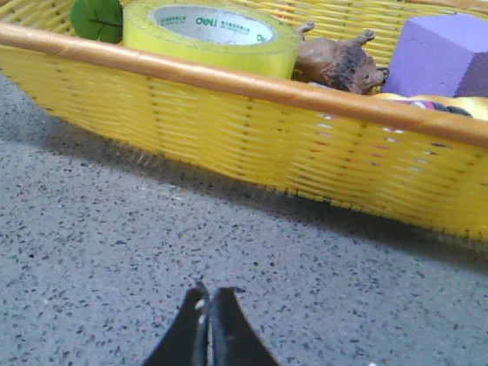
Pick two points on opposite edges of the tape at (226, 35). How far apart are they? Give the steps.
Physical size ≈ 10.5 cm
Edges: (123, 14), (297, 50)
Apparent size = sqrt((297 - 123)^2 + (50 - 14)^2) = 178 px
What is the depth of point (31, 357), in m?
0.15
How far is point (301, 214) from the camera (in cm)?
22.4
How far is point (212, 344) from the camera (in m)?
0.11
